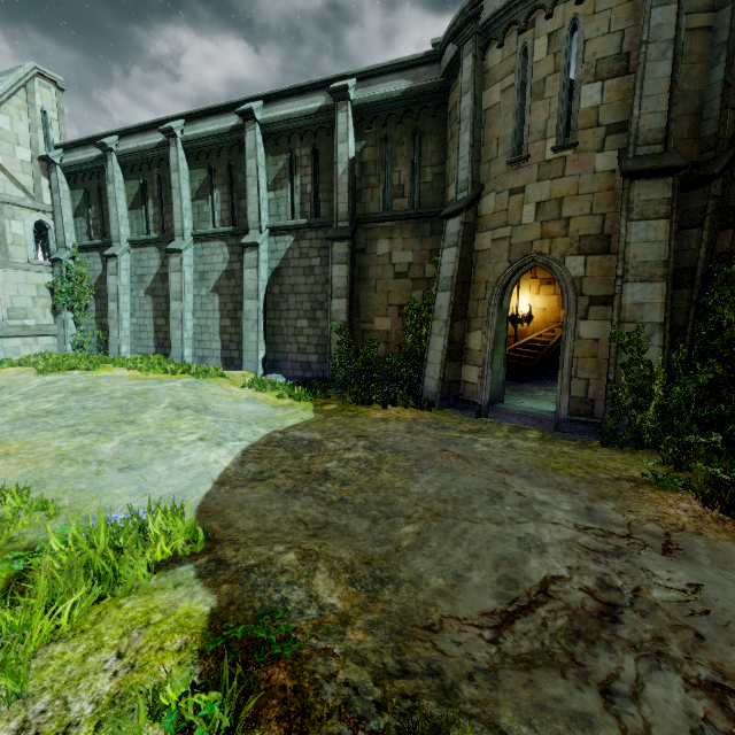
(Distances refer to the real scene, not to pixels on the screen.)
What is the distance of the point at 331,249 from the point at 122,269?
10.4 metres

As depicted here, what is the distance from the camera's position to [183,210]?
14781 millimetres

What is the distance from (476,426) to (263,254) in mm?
9932

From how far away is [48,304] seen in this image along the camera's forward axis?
17.6 metres

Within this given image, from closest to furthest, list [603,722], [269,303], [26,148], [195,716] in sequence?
[195,716], [603,722], [269,303], [26,148]

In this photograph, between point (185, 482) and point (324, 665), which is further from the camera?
point (185, 482)

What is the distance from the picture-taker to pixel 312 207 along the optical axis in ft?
43.5

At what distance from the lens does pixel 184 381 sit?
11.3m

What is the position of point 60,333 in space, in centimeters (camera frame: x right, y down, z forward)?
(-1481, -163, 1772)

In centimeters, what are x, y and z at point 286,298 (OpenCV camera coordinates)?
(-304, -261, 1380)

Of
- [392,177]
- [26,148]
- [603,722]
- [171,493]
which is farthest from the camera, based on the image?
[26,148]

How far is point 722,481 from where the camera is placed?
5191 millimetres

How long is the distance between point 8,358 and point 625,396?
21641 mm

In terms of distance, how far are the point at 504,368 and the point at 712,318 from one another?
13.6ft

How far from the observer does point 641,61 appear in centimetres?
700

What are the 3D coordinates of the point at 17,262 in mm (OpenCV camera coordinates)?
(-15597, -4687, 16391)

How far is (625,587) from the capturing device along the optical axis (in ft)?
11.2

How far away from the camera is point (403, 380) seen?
39.8 ft

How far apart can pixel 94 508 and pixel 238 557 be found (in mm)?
2388

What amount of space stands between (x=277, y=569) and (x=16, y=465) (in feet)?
14.6

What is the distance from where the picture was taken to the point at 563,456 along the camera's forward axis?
6.77m

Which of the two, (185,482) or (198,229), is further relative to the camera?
(198,229)

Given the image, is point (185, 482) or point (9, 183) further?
point (9, 183)
